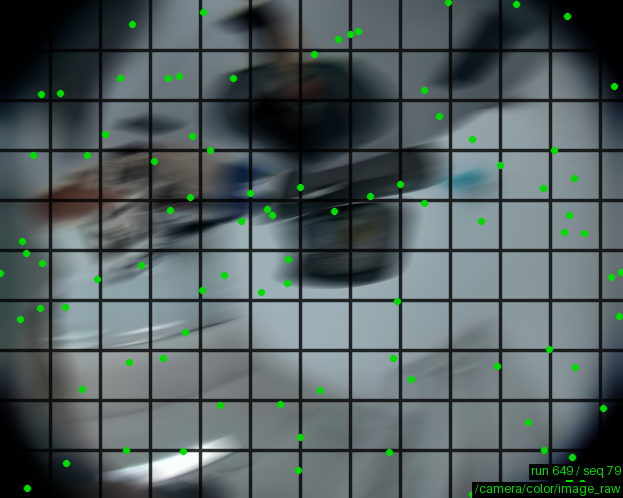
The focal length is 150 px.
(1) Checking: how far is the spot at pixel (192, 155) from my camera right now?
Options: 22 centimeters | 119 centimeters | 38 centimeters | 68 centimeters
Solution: 119 centimeters
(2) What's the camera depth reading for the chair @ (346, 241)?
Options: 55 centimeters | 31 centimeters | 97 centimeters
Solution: 31 centimeters
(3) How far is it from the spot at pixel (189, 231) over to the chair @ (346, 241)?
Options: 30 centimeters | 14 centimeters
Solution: 30 centimeters
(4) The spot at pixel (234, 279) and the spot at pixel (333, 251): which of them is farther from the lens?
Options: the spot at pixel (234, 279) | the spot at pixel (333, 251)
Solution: the spot at pixel (234, 279)
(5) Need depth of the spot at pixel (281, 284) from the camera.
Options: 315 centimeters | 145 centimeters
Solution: 145 centimeters
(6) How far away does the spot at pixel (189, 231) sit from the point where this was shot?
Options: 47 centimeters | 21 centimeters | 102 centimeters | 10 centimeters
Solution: 21 centimeters
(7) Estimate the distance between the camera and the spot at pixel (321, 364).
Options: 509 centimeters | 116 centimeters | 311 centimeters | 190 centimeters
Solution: 116 centimeters
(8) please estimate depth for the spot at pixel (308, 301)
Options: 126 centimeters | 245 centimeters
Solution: 126 centimeters
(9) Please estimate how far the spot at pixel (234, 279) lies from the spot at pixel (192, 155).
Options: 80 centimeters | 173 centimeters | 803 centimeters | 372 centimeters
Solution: 173 centimeters
